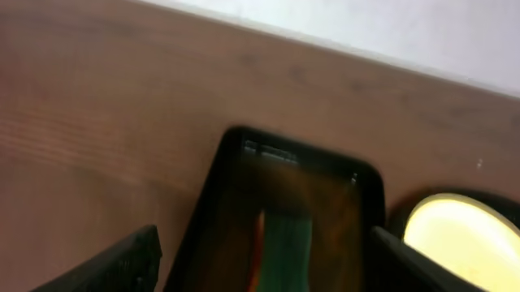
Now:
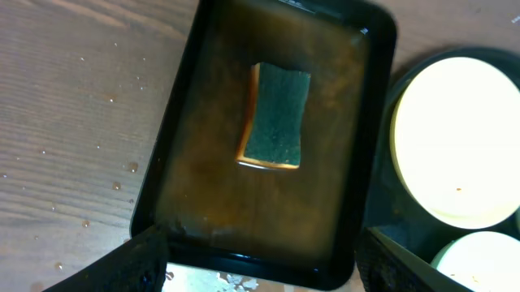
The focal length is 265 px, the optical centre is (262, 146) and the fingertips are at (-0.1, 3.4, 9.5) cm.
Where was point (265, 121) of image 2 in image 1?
[272, 271]
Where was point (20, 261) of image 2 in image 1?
out of view
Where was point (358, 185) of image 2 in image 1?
out of view
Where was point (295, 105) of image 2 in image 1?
[300, 253]
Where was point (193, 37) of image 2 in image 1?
[205, 192]
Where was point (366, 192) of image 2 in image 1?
out of view
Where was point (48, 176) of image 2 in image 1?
out of view
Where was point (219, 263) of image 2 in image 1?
out of view
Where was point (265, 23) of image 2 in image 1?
[267, 177]
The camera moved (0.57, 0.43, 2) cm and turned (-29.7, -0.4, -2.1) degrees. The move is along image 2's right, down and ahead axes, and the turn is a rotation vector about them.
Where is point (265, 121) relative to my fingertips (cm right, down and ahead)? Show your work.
In image 1: (272, 271)
Lens distortion: small
With the camera's turn undone = (272, 271) rotated by (29.7, 0.4, 2.1) degrees = (271, 126)
Shift in x = 271 − 265 = 6 px, too small to triangulate
Depth by eye ≈ 23.0 cm
Right of the camera = (x − centre x) × depth ÷ focal length = (265 − 262) × 23.0 ÷ 265 = 0.3 cm
Down from the camera = (y − centre y) × depth ÷ focal length = (121 − 146) × 23.0 ÷ 265 = -2.2 cm
Offset = (right, down, depth) − fingertips = (0.3, -2.2, 23.0) − (-0.1, 3.4, 9.5) = (0.4, -5.6, 13.5) cm
Between the fingers? no
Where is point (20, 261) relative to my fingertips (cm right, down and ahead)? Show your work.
In image 1: out of view, so can't triangulate
Depth by eye ≈ 20.9 cm
Right of the camera ≈ -19.3 cm
Down from the camera ≈ 9.2 cm
Offset = (right, down, depth) − fingertips = (-19.3, 9.2, 20.9) − (-0.1, 3.4, 9.5) = (-19.2, 5.8, 11.4) cm
Between the fingers? no
